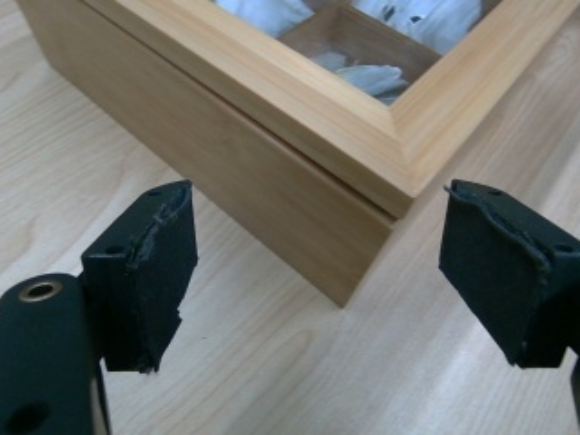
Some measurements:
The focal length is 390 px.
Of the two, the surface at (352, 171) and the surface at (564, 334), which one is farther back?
The surface at (352, 171) is the farther one.
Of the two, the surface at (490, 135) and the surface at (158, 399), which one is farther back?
The surface at (490, 135) is the farther one.
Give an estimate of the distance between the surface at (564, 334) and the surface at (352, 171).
I get 6.1 centimeters.
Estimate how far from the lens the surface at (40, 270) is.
Depth: 17.3 centimeters.
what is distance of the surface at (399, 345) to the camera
It's about 17.0 centimeters away.
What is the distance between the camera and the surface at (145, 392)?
Somewhere near 15.2 centimeters.
